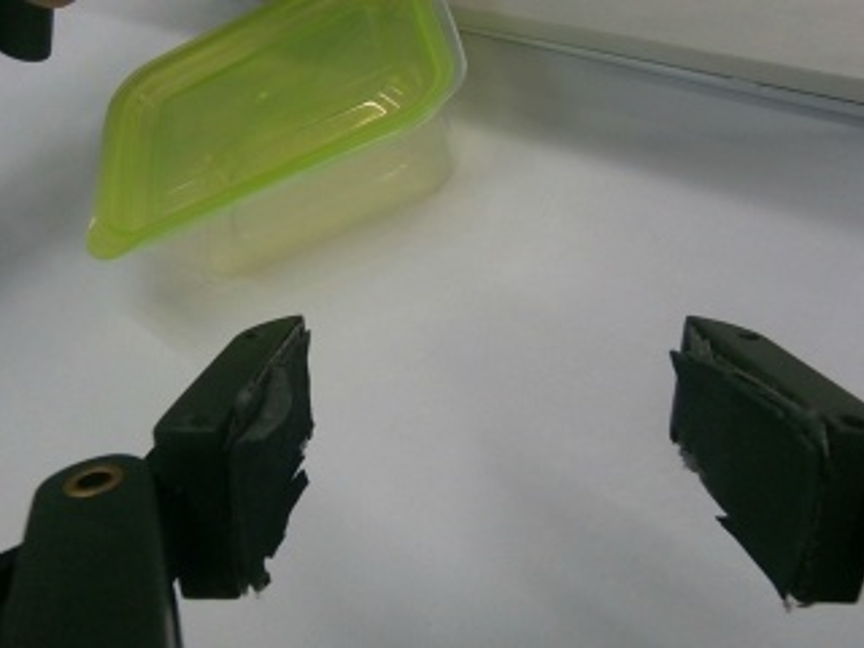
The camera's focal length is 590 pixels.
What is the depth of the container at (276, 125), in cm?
22.9
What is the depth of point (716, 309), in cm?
18.4
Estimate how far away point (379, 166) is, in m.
0.251
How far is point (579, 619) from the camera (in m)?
0.159
